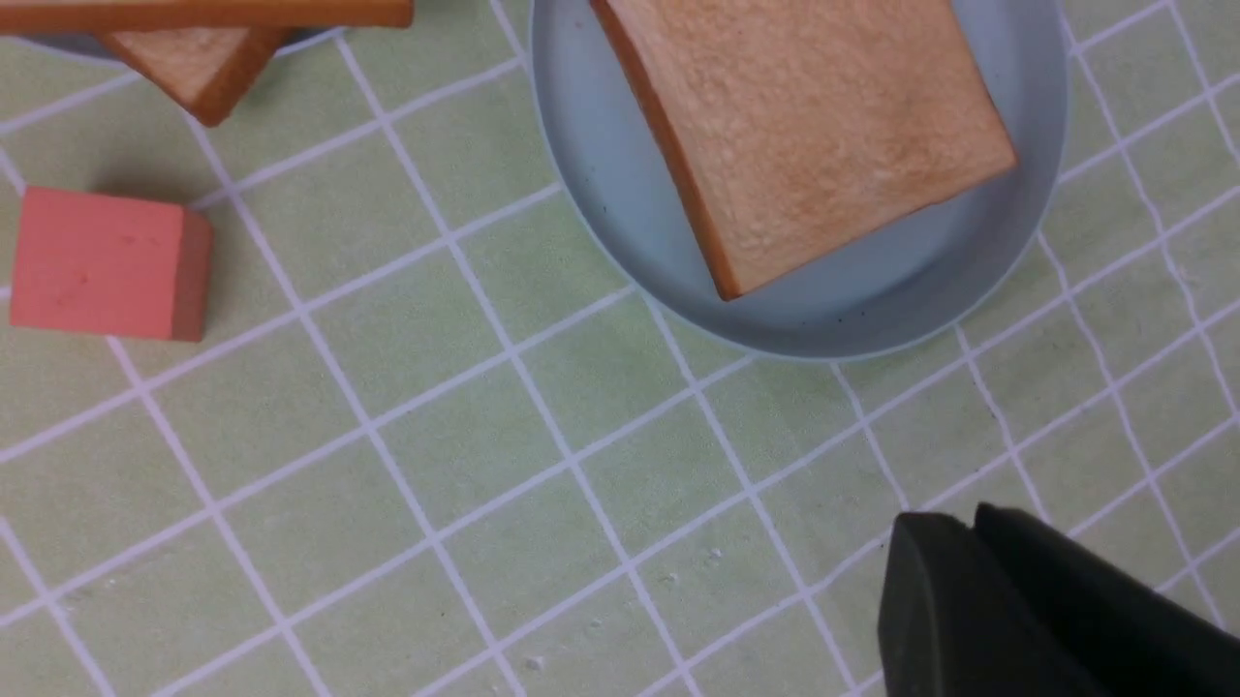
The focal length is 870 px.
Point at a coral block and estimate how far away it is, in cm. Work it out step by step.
Position in the image: (113, 253)
Edges: (104, 333), (119, 197)
Size in pixels = √((119 - 104)² + (333 - 197)²) = 137 px
Real size ≈ 3.4 cm
Depth = focal length · real size / size in pixels = 870 · 3.4 / 137 = 21.6 cm
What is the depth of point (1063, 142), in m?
0.319
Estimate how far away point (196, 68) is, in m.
0.219
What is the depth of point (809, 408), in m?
0.305
